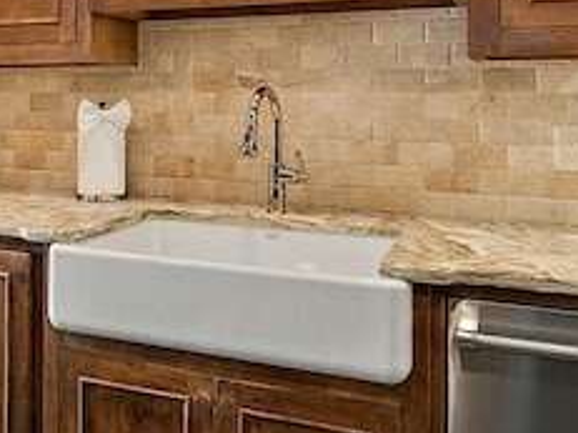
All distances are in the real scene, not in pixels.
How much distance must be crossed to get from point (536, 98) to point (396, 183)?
457mm

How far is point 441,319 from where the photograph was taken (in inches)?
72.4

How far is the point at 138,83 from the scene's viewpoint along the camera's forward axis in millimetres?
2746

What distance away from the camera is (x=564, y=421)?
177 cm

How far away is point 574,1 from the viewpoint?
196 centimetres

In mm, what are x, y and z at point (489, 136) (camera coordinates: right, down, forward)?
(554, -236, 2381)

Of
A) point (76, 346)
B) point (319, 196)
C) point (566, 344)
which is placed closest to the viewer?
point (566, 344)

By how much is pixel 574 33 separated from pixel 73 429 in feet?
5.17

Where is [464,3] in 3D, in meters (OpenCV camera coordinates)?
(0.45, -0.56, 2.15)

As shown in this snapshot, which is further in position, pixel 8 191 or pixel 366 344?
pixel 8 191

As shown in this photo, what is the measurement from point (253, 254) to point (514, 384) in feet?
2.86

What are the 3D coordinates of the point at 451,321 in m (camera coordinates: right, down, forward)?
(0.33, 0.21, 1.83)

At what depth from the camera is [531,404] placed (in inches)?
70.3

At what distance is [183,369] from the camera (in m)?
2.02

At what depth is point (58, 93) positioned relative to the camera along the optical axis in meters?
2.85

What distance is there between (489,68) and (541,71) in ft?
0.45

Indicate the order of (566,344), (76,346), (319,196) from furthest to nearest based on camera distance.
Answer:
1. (319,196)
2. (76,346)
3. (566,344)

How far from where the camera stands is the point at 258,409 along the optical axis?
1.97 m

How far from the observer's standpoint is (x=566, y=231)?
2.27 meters

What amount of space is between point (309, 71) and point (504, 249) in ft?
2.85

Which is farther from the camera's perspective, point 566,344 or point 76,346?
point 76,346

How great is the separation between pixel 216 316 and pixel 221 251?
551 mm
